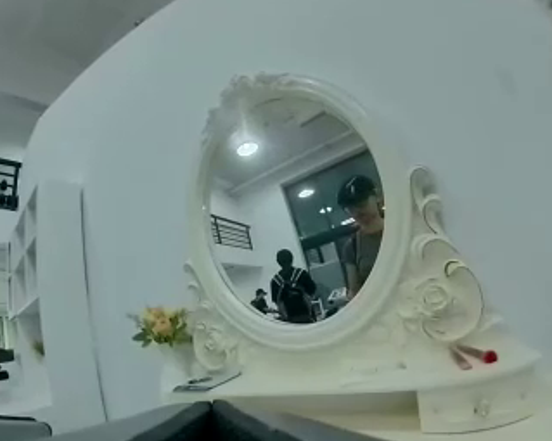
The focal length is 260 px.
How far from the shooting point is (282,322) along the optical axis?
559 millimetres

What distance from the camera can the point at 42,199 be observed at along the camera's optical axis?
0.975 m

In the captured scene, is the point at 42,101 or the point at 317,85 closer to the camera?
the point at 317,85

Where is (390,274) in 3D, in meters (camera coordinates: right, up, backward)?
(0.205, -0.088, -0.458)

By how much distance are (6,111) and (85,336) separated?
4.563 metres

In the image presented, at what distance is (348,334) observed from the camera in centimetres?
46.6

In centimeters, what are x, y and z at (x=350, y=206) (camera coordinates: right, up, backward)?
(15.4, 3.0, -55.8)

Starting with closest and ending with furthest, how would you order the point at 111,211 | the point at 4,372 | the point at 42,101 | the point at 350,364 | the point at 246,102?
the point at 350,364
the point at 246,102
the point at 111,211
the point at 4,372
the point at 42,101

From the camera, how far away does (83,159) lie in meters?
1.251

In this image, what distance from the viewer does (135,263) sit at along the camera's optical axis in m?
0.835

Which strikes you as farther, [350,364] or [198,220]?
[198,220]

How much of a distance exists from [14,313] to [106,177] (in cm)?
111.9

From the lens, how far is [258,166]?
0.680 meters

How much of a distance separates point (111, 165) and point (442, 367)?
130.9 centimetres

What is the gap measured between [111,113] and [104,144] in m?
0.174

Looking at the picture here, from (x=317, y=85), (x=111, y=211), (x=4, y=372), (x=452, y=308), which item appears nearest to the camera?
(x=452, y=308)

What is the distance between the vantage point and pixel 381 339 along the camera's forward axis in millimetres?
446

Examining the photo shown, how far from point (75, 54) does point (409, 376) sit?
534.3 cm

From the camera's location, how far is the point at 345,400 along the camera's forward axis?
0.419 m

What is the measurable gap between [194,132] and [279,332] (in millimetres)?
643

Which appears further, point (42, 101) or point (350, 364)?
point (42, 101)

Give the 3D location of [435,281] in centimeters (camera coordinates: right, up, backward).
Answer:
(27.5, -9.1, -42.6)

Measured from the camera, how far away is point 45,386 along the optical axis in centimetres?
93.9
